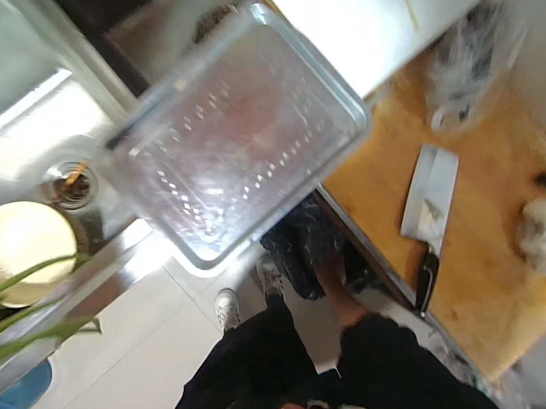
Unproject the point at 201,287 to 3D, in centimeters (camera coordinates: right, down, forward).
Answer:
(-33.3, 38.5, 111.9)

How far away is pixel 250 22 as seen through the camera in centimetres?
35.1

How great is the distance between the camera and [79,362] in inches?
44.92

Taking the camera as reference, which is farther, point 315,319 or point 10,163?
point 315,319

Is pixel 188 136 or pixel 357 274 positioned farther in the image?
pixel 357 274

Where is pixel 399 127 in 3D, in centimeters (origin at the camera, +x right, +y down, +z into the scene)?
(22.6, -13.8, 43.4)

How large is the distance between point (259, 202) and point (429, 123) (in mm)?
341

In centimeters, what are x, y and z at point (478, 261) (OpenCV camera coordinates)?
(37.5, 10.5, 44.2)

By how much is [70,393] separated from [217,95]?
1.540 m

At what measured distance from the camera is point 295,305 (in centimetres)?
102.8

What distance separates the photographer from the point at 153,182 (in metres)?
0.356

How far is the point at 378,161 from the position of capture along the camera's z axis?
431mm

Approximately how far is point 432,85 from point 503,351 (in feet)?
1.624

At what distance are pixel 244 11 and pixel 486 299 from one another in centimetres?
62.7

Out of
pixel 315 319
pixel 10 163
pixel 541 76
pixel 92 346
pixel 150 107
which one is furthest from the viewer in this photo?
pixel 92 346

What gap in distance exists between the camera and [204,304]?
3.655 ft

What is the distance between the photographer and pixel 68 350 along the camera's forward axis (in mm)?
1106

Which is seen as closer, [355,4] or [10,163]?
[355,4]

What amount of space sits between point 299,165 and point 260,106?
10.6 centimetres

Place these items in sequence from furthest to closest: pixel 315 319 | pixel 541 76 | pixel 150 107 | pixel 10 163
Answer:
pixel 315 319
pixel 10 163
pixel 541 76
pixel 150 107

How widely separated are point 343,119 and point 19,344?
0.459 meters

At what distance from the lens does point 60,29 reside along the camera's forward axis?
0.350 m

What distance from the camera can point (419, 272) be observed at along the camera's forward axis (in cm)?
43.2
